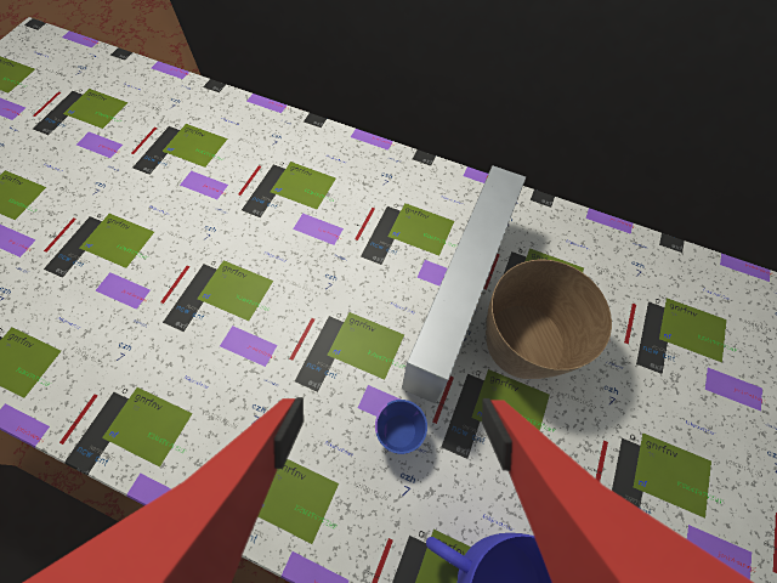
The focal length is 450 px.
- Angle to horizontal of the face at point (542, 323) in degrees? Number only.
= 0
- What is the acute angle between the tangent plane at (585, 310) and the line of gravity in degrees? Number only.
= 8
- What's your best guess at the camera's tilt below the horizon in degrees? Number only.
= 65
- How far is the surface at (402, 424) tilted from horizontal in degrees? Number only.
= 1
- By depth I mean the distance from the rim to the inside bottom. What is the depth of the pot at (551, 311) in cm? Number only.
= 9
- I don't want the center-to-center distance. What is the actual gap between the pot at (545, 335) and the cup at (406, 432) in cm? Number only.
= 10
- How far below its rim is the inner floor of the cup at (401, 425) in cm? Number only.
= 4
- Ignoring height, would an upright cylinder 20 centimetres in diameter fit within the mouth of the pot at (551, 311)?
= No.
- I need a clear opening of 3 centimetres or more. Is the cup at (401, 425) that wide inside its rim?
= Yes.
